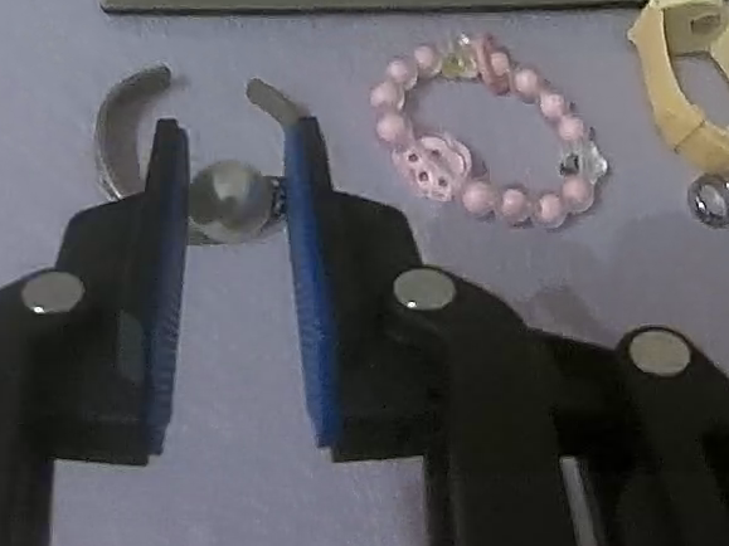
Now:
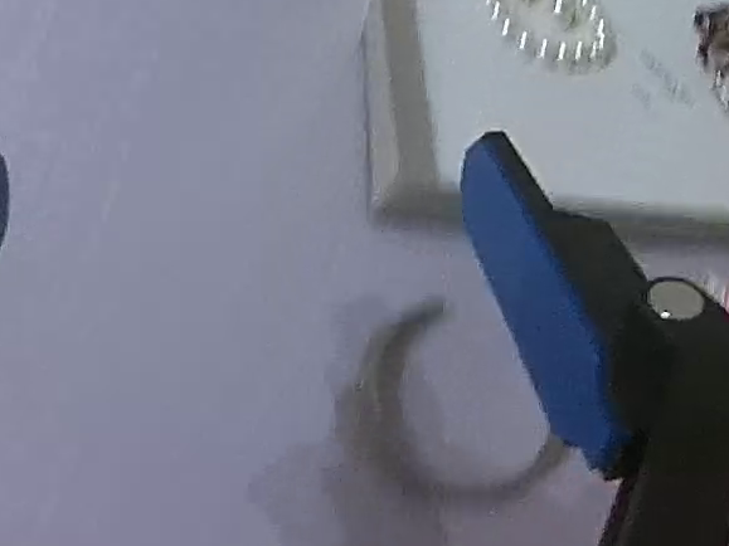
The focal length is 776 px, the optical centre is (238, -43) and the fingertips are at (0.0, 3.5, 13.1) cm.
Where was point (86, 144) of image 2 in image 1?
out of view
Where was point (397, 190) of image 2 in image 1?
out of view
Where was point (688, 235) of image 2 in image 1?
[438, 4]
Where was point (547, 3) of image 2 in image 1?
out of view
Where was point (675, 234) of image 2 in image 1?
[424, 4]
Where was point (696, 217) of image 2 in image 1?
out of view
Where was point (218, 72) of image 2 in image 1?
out of view
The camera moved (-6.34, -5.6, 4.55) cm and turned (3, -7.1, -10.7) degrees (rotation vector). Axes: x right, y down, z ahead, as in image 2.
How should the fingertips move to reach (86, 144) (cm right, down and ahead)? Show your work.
Same point in image 1: out of view, so can't triangulate
Depth by eye: about 24.3 cm
Right of the camera: about -4.9 cm
Down from the camera: about 6.1 cm
From the fingertips = (right, down, depth) - fingertips = (-4.9, 6.1, 24.3) - (0.0, 3.5, 13.1) = (-4.9, 2.6, 11.2) cm
Between the fingers? no
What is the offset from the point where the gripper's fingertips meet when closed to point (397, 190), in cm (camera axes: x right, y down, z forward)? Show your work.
Same point in image 1: out of view, so can't triangulate
Depth by eye: about 22.9 cm
Right of the camera: about 4.9 cm
Down from the camera: about 7.2 cm
From the fingertips = (right, down, depth) - fingertips = (4.9, 7.2, 22.9) - (0.0, 3.5, 13.1) = (4.9, 3.7, 9.8) cm
Between the fingers? no
